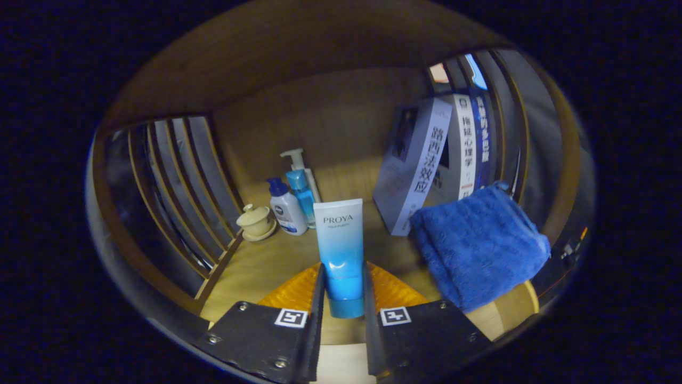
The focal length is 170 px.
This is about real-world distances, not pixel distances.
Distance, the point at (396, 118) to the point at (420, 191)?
approx. 19.8 cm
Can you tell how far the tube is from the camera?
approx. 13.1 cm
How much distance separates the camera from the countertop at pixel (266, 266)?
approx. 26.7 cm
